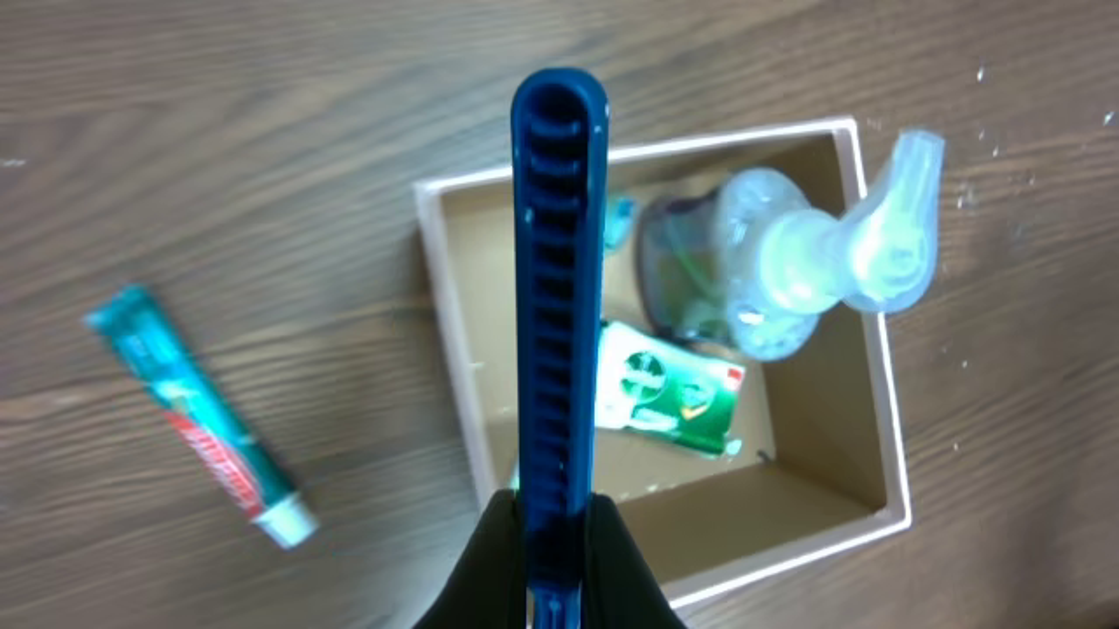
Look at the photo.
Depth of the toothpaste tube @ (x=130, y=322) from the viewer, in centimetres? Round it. 27 cm
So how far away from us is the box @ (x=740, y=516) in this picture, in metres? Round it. 0.30 m
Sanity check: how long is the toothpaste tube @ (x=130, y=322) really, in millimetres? 150 mm
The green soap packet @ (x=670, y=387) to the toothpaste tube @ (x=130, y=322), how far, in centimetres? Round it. 27 cm
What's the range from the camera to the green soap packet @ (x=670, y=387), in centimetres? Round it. 31 cm
